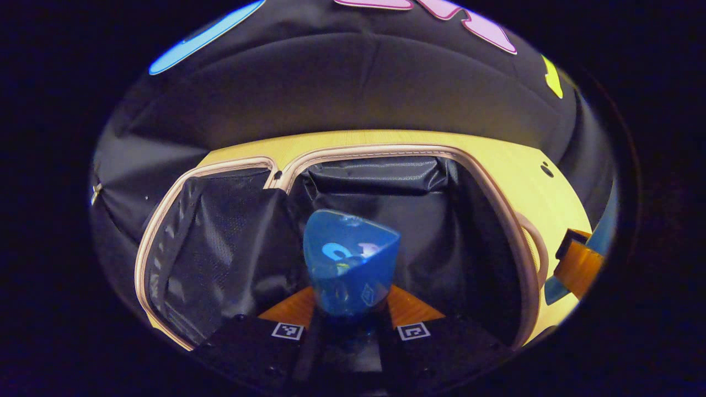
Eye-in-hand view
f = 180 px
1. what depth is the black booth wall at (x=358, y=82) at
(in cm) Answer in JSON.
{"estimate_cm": 24.3}
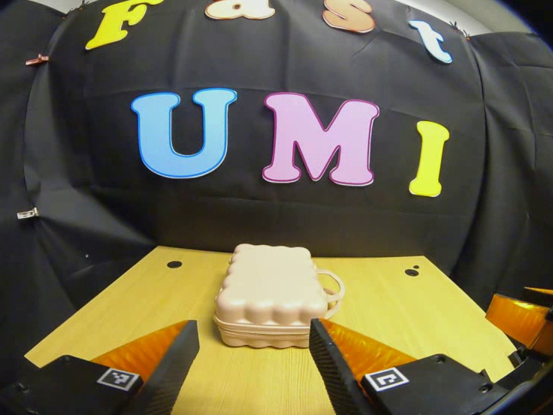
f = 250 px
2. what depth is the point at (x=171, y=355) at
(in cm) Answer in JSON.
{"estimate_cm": 9.2}
